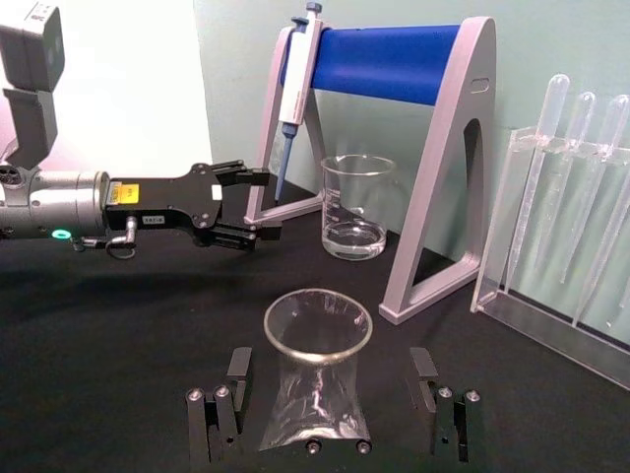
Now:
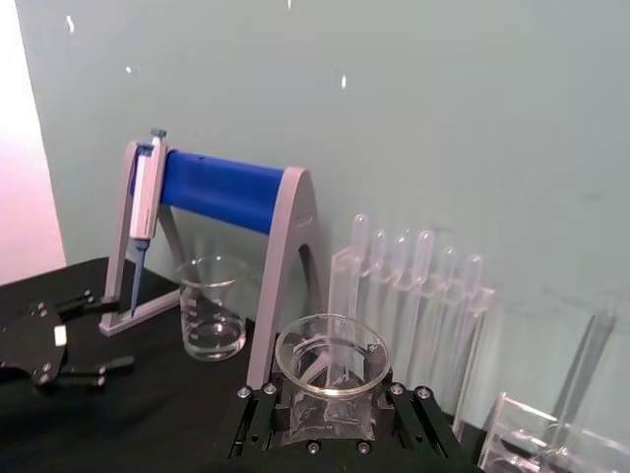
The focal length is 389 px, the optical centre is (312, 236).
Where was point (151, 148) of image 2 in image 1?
[305, 23]
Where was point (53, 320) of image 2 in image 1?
[211, 179]
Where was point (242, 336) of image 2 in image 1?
[382, 240]
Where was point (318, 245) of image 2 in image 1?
[489, 127]
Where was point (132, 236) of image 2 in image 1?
[281, 120]
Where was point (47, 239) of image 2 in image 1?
[200, 156]
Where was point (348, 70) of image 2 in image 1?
out of view
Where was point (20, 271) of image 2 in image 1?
hidden
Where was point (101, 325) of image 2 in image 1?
[246, 217]
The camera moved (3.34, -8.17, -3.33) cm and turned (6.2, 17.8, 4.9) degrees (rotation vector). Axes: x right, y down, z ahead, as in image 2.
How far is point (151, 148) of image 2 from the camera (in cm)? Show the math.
Same point in image 1: (305, 23)
Lens distortion: small
Without the rotation = (305, 23) rotated by (-6.2, -17.8, -4.9) degrees = (166, 71)
Parallax in y = 71 - 148 = -77 px
Pixels from centre = 71 - 236 = -165 px
Depth = (focal length * move down - pixels from centre * move ahead) / parallax = (389 * (-8.17) - (-165) * (-3.33)) / (-77) = (-3178.13 - 549.45) / (-77) = -3727.58 / (-77) = 48.4 cm
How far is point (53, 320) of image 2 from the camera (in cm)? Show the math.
Same point in image 1: (211, 179)
Lens distortion: small
Without the rotation = (211, 179) rotated by (-6.2, -17.8, -4.9) degrees = (64, 232)
Parallax in y = 232 - 320 = -88 px
Pixels from centre = 232 - 236 = -4 px
Depth = (focal length * move down - pixels from centre * move ahead) / parallax = (389 * (-8.17) - (-4) * (-3.33)) / (-88) = (-3178.13 - 13.32) / (-88) = -3191.45 / (-88) = 36.3 cm
